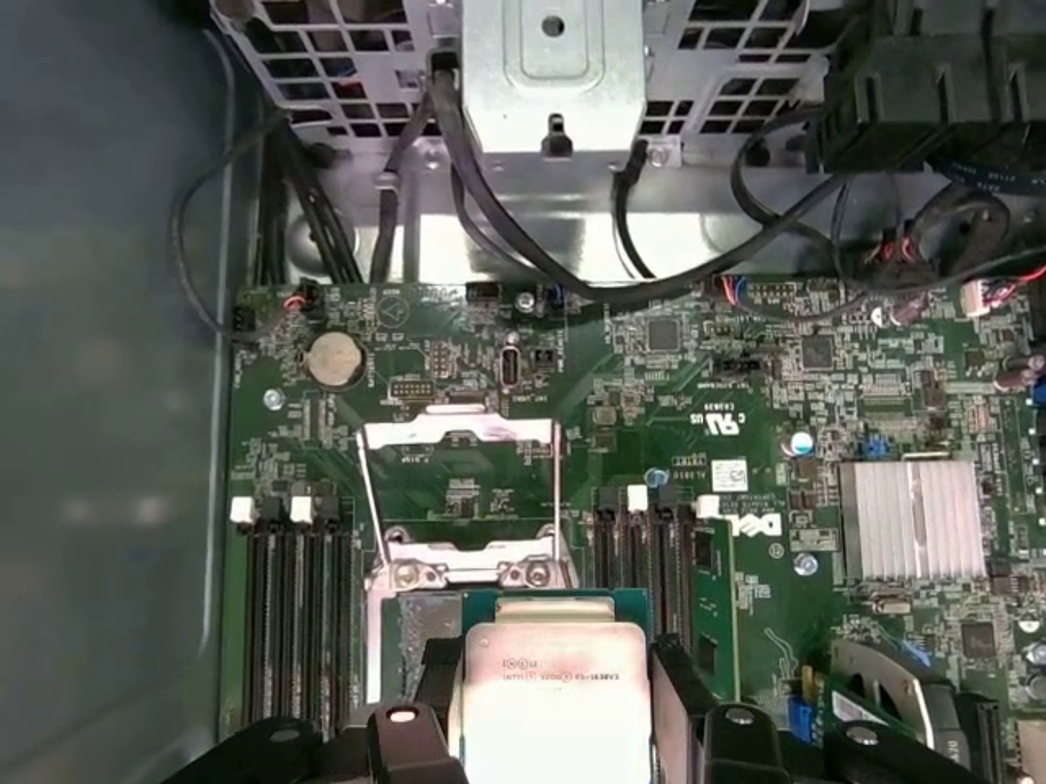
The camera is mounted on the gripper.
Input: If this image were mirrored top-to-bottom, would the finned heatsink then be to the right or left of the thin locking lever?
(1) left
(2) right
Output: (2)
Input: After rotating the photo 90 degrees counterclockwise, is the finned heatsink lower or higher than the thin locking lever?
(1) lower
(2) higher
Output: (2)
